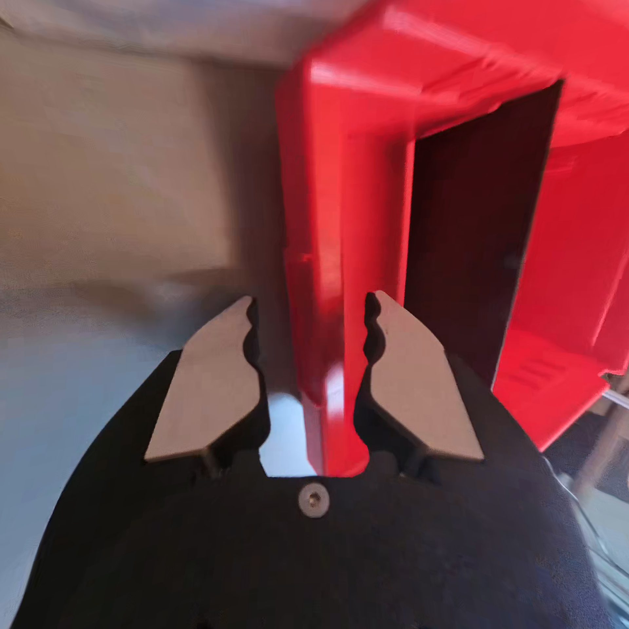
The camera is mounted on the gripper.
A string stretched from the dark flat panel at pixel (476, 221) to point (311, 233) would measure 10.0 cm.
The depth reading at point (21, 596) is 13.8 cm.
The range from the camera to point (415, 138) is 15.8 cm.
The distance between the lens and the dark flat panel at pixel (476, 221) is 14.4 cm.
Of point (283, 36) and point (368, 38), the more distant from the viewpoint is point (283, 36).
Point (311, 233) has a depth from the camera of 10.4 cm.
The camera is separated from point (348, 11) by 7.9 cm.
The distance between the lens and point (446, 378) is 8.0 cm.
